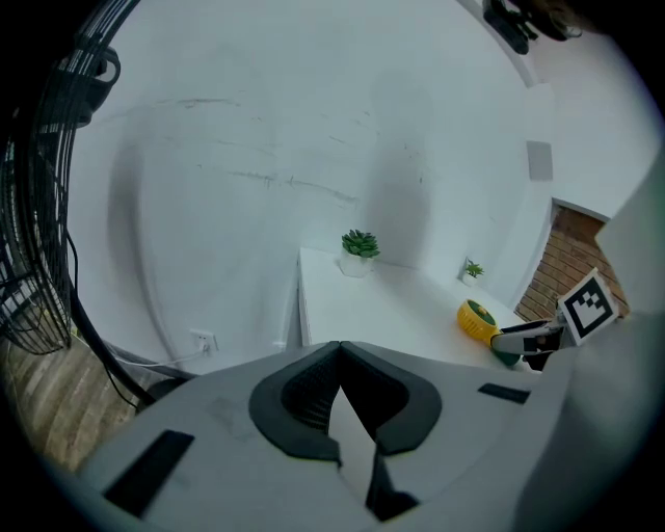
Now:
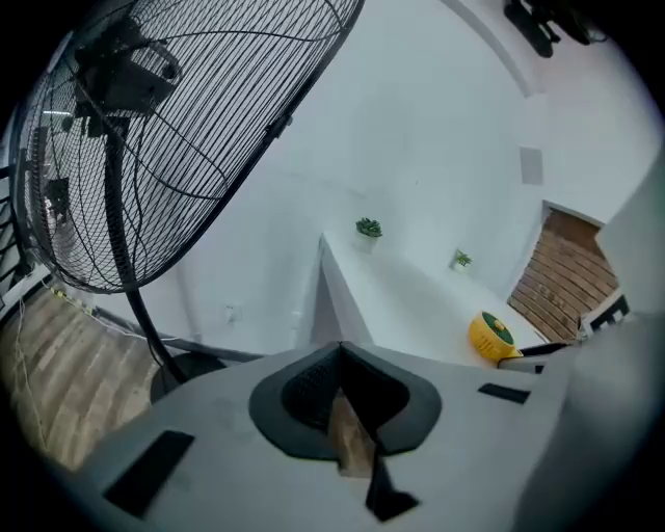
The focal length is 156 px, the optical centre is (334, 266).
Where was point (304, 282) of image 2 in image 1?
[284, 309]
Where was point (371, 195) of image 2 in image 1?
[363, 198]
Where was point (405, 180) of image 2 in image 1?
[407, 177]
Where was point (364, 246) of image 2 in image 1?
[353, 267]
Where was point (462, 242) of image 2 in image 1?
[471, 250]
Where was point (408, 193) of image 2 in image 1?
[411, 194]
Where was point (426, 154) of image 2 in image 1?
[431, 145]
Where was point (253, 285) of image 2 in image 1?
[223, 313]
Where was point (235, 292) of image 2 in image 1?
[205, 321]
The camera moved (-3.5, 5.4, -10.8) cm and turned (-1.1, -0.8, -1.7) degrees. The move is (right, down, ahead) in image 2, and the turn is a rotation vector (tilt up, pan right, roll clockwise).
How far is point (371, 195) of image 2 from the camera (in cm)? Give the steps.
Match in image 1: (363, 198)
Lens distortion: small
Without the rotation = (363, 198) rotated by (1.1, 0.8, 1.7) degrees = (368, 195)
Shift in x = 368 - 371 = -3 px, too small to triangulate
Depth ≈ 44.5 cm
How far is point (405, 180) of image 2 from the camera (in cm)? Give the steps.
Match in image 1: (407, 177)
Lens distortion: too large to triangulate
Depth ≈ 44.2 cm
